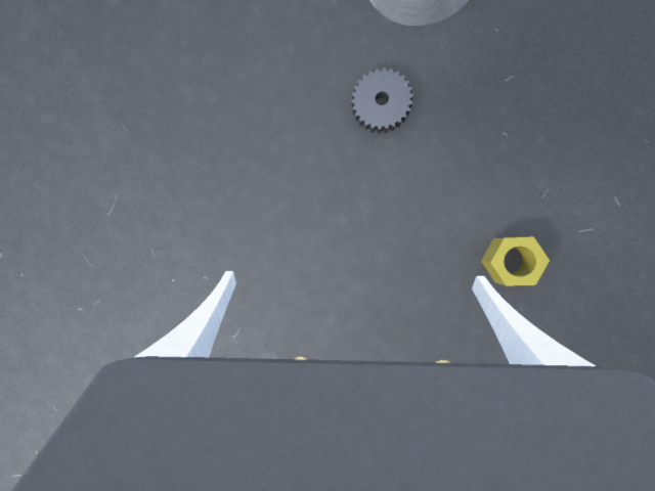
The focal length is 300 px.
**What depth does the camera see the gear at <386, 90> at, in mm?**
218 mm, roughly.

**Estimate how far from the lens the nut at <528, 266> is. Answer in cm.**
I'd estimate 20.9 cm.

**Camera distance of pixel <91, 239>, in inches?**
Maybe 10.1 in.

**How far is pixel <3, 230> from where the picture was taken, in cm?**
That's 26.6 cm.

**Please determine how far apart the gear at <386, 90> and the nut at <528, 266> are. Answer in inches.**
approx 6.3 in

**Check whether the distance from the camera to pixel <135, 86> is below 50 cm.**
yes

